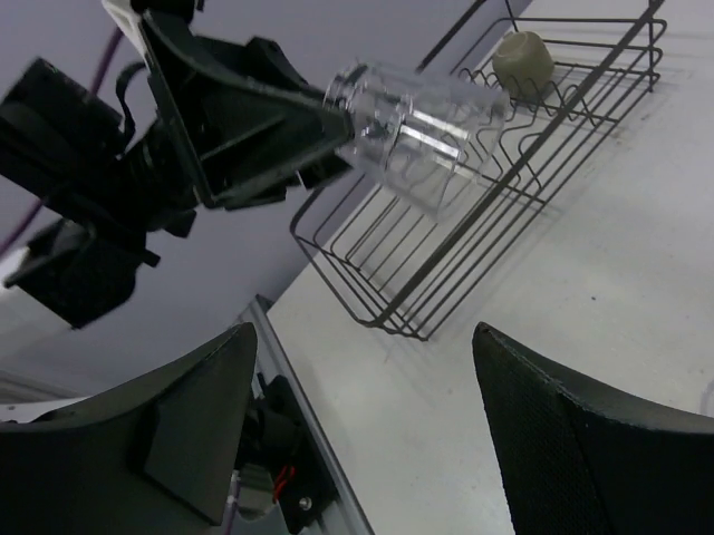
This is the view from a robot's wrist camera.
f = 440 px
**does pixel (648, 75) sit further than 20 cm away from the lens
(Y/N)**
Y

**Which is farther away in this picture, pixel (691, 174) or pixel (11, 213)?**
pixel (11, 213)

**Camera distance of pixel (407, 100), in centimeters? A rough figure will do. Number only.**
18

